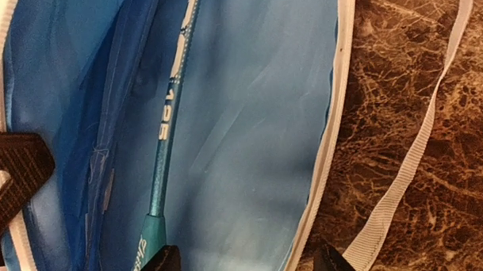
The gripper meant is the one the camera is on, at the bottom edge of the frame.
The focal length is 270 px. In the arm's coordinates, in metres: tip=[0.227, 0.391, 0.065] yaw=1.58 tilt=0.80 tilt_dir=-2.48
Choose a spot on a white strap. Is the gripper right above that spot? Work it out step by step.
White strap: at (362, 252)
Where the gripper would land: (298, 231)
Gap right in the picture ≈ 0.035 m
Gap up in the picture ≈ -0.010 m
Picture right, in the arm's axes = (cos(yaw), sin(yaw)) = (cos(1.58), sin(1.58)) = (-0.009, 1.000)
Picture up, in the arm's axes = (-sin(yaw), cos(yaw)) = (-1.000, -0.009)
Move = gap right × picture right + gap up × picture up = 0.035 × (-0.009, 1.000) + (-0.010) × (-1.000, -0.009) = (0.010, 0.035) m
Goal = tip + move = (0.227, 0.391) + (0.010, 0.035) = (0.237, 0.426) m
Distance to move = √(0.010² + 0.035²) = 0.036 m
Lined up (within 0.02 m)? 0.036 ≥ 0.02, so no
